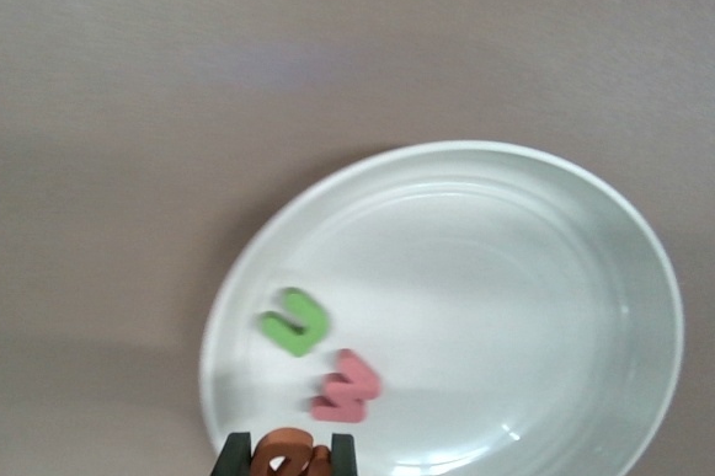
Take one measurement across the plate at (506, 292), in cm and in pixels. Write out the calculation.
True size ≈ 19.0 cm
Edges: (240, 256), (672, 394)
Size in the image = √((672 − 240)² + (394 − 256)²) = 454 px
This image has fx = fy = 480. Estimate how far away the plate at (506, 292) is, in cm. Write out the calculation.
Depth = focal length × true size ÷ size in the image = 480 × 19.0 ÷ 454 = 20.1 cm
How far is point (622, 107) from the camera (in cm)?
18.7
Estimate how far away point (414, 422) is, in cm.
22.5
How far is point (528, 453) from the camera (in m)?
0.23
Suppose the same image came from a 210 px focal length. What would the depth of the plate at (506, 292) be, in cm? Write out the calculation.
Depth = focal length × true size ÷ size in the image = 210 × 19.0 ÷ 454 = 8.8 cm
